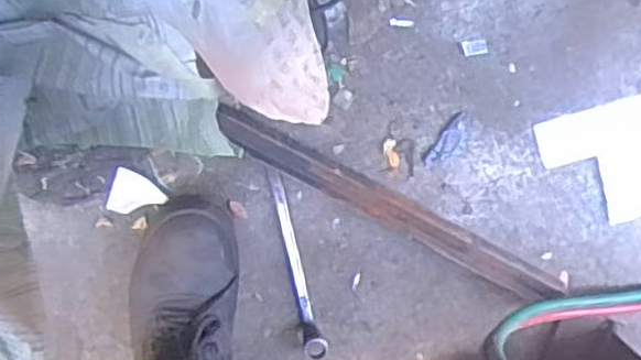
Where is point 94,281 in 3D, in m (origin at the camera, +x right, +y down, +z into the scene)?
(-0.258, 0.115, 0.870)

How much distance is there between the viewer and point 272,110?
0.416 meters

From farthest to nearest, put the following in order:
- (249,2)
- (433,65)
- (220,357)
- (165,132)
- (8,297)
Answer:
(433,65) > (220,357) > (165,132) > (8,297) > (249,2)

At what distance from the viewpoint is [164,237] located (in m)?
0.797

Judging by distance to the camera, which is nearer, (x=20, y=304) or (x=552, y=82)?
(x=20, y=304)

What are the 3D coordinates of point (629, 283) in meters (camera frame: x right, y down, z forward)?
(0.380, 0.127, 0.947)

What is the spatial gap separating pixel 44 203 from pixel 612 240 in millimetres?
669

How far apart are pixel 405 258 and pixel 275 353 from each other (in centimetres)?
19.0

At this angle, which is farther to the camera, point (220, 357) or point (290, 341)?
point (290, 341)

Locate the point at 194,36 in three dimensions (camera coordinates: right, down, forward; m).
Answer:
(-0.059, -0.067, 0.353)

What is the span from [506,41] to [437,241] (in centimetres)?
24.7

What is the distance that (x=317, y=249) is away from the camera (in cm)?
89.0

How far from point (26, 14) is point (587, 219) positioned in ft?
2.375

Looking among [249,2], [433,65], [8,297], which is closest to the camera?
[249,2]

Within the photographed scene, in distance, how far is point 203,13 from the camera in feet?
1.157

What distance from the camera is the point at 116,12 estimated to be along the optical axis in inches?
14.25

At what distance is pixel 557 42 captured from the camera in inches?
34.82

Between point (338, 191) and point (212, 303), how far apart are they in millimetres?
193

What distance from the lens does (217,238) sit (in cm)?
81.1

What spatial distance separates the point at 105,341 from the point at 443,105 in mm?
477

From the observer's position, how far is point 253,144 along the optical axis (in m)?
0.844

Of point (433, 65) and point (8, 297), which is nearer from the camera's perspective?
point (8, 297)

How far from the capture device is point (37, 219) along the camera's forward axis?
845 mm
